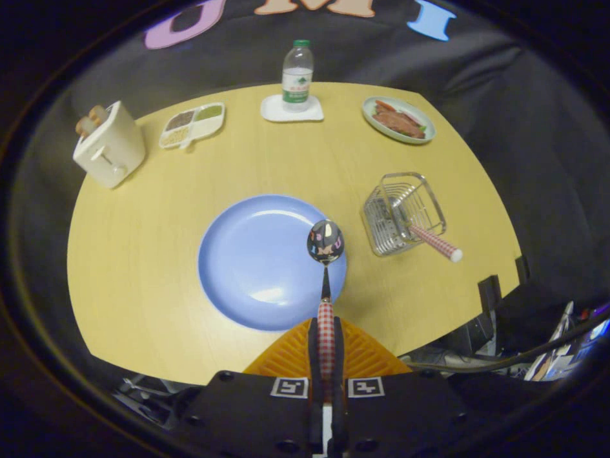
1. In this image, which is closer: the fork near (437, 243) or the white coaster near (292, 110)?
The fork
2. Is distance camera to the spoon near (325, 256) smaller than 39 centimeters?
Yes
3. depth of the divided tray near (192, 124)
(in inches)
15 inches
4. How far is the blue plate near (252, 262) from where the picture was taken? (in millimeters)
288 millimeters
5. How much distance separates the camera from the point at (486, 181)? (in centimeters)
41 centimeters
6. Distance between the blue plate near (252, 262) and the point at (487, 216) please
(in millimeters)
505 millimeters
